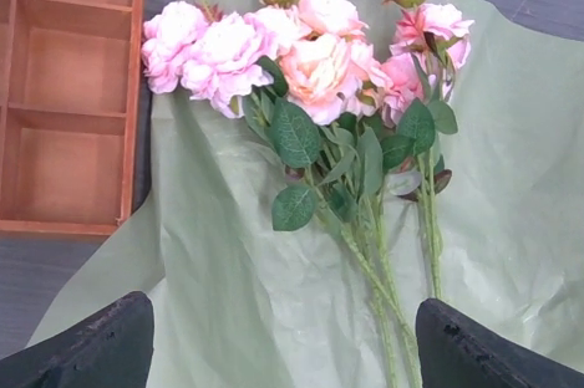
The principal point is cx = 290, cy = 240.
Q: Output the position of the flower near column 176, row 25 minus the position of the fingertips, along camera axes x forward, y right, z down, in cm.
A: 25.1, -8.3, -17.8
